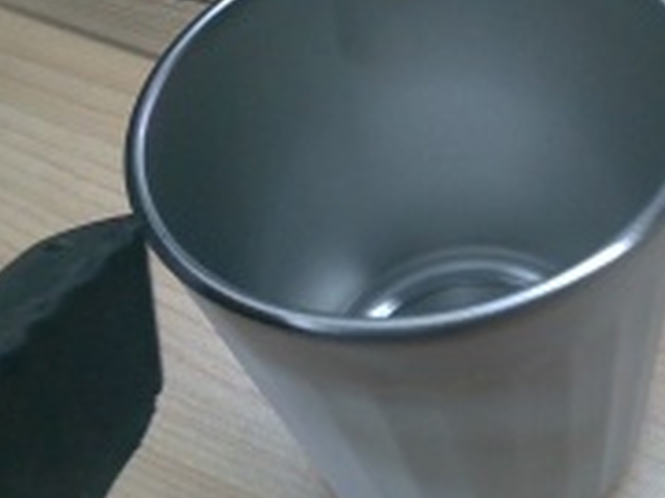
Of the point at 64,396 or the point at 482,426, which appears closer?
the point at 64,396

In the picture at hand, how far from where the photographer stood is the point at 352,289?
19.7 centimetres

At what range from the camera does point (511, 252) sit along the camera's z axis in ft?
0.657

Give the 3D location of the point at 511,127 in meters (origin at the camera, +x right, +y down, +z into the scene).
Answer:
(0.039, -0.027, 0.171)

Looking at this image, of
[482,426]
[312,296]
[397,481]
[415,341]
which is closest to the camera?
[415,341]

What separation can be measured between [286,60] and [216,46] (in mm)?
17

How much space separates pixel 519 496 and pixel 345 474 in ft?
0.102

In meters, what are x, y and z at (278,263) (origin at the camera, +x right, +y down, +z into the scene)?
(-0.011, 0.003, 0.174)

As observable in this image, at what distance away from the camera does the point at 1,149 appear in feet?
0.969

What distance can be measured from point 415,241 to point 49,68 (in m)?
0.187

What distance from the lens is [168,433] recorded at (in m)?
0.212

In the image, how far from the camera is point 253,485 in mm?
197

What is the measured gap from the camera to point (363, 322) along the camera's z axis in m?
0.095

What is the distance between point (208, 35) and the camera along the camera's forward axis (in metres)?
0.139

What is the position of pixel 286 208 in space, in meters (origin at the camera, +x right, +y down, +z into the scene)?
(-0.009, -0.009, 0.170)

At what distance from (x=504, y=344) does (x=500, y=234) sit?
0.343ft

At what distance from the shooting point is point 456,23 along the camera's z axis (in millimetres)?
155

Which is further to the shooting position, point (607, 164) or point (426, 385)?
point (607, 164)

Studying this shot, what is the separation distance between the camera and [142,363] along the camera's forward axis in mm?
85

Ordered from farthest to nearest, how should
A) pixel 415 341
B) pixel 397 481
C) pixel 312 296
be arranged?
pixel 312 296, pixel 397 481, pixel 415 341

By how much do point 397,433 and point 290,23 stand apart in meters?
0.078

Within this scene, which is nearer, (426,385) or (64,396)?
(64,396)

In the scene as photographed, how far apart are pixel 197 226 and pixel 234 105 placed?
0.025 metres
